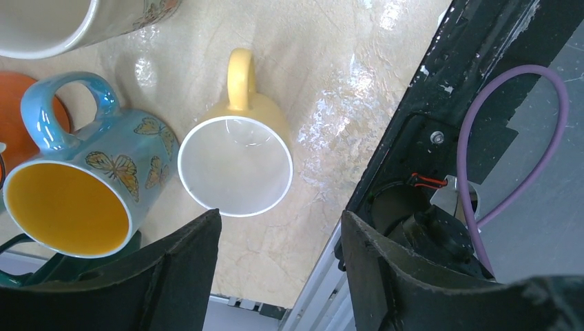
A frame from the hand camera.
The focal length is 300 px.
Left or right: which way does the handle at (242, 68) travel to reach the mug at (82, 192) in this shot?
left

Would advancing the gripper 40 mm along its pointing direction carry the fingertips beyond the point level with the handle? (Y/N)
N

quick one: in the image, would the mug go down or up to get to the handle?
up

